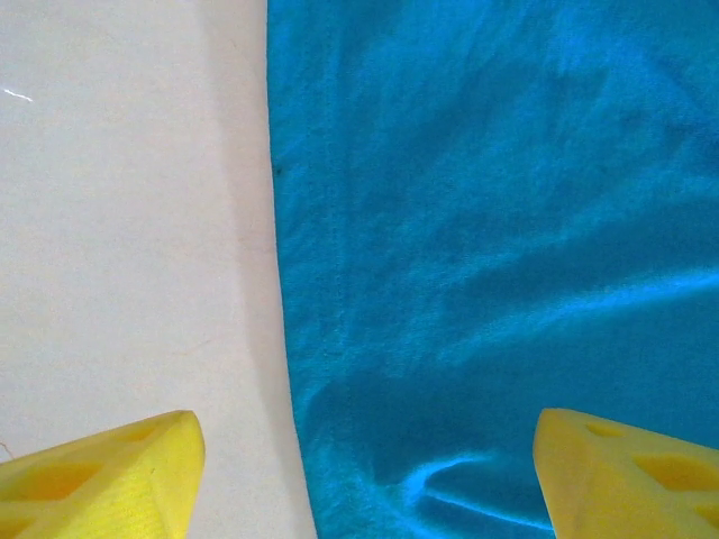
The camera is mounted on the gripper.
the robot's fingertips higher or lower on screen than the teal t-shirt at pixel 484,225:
Lower.
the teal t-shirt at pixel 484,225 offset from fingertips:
3.5 centimeters to the right, 2.6 centimeters up, 5.6 centimeters forward.
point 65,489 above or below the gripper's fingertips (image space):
Below.
